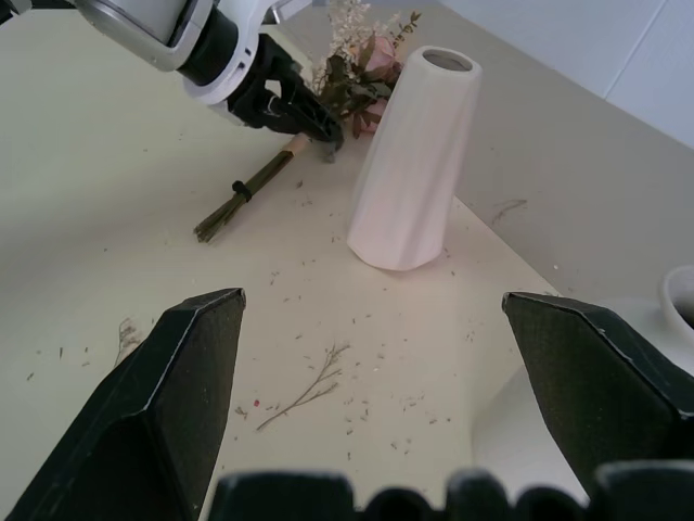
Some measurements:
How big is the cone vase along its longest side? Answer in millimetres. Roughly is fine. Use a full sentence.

The physical length of the cone vase comes to roughly 144 mm.

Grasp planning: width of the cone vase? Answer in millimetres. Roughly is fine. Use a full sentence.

The physical width of the cone vase comes out to 57 mm.

